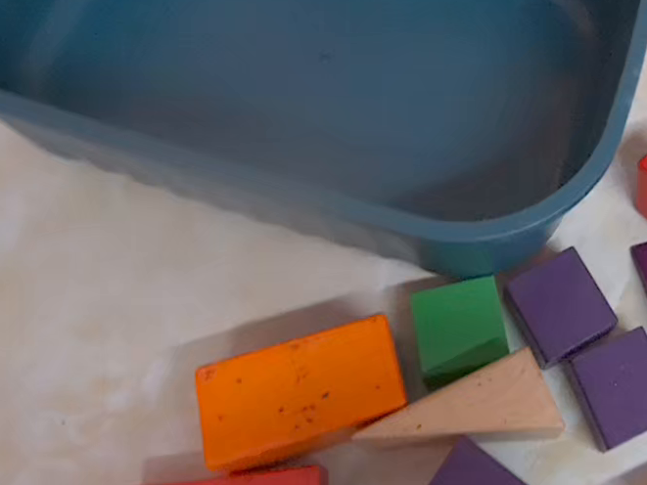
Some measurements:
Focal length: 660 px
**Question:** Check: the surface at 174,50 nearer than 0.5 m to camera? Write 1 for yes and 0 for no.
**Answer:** 1

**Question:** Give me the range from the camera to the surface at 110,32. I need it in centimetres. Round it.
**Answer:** about 31 cm

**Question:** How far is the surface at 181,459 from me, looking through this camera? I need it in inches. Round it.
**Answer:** about 9 in

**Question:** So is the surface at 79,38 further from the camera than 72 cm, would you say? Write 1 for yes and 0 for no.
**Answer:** 0

